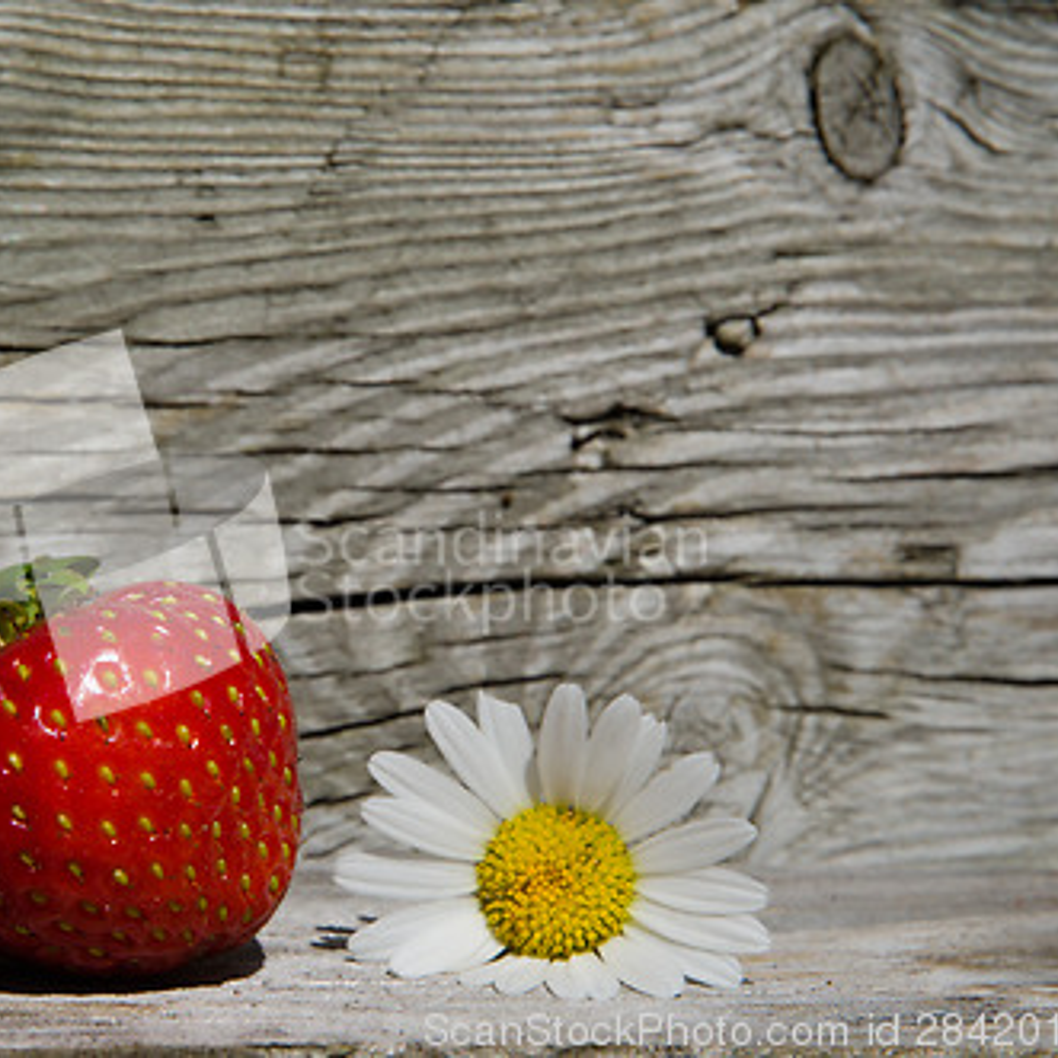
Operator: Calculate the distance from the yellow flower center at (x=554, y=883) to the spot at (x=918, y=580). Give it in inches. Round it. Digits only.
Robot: 3
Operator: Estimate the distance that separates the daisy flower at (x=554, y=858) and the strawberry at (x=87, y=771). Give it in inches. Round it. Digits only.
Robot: 2
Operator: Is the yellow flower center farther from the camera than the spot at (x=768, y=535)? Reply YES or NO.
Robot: NO
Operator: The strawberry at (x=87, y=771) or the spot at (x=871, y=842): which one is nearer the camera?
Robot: strawberry at (x=87, y=771)
